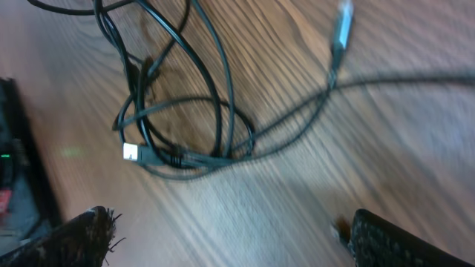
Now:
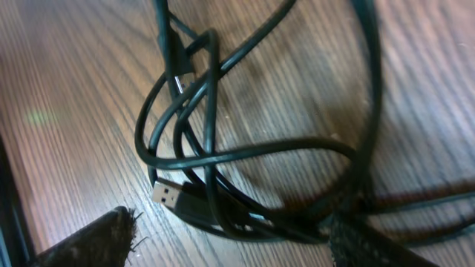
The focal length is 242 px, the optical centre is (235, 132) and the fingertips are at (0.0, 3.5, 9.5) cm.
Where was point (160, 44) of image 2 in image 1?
[124, 72]
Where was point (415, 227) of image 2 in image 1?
[279, 140]
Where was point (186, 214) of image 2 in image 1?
[147, 164]
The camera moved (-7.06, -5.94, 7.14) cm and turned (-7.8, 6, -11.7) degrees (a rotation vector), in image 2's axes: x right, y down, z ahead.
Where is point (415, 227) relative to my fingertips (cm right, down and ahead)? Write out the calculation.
Match in image 1: (279, 140)
Lens distortion: small
Without the rotation = (279, 140) rotated by (7.8, -6, 11.7) degrees = (254, 113)
Disparity in x = 254 - 415 = -161 px
Pixels from centre = 254 - 235 = 19 px
Depth = (focal length × move right - pixels from centre × move ahead) / disparity = (242 × (-7.06) - 19 × 7.14) / (-161) = (-1708.52 - 135.66) / (-161) = -1844.18 / (-161) = 11.5 cm
Right of the camera ≈ 8.7 cm
Down from the camera ≈ 4.6 cm
From the fingertips = (right, down, depth) - fingertips = (8.7, 4.6, 11.5) - (0.0, 3.5, 9.5) = (8.7, 1.1, 2.0) cm
Would the fingertips close on that exact spot? no
